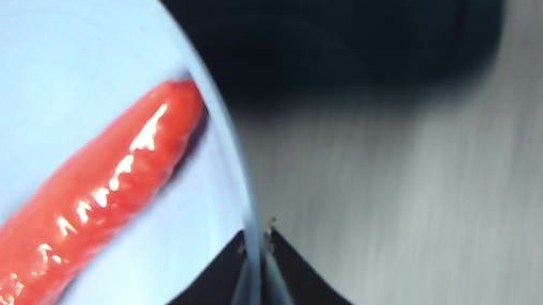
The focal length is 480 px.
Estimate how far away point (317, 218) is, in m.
0.216
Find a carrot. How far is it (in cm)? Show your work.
Pixel: (67, 226)
Edge pixels: (35, 192), (91, 258)
Span in the image = sqrt((91 - 35)**2 + (258 - 192)**2) = 87 px
True span ~ 3.0 cm
Depth = focal length * true span / span in the image = 480 * 3.0 / 87 = 16.6 cm
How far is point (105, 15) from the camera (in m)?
0.157
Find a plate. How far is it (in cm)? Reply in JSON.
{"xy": [15, 55], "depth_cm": 17.5}
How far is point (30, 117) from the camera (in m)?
0.179
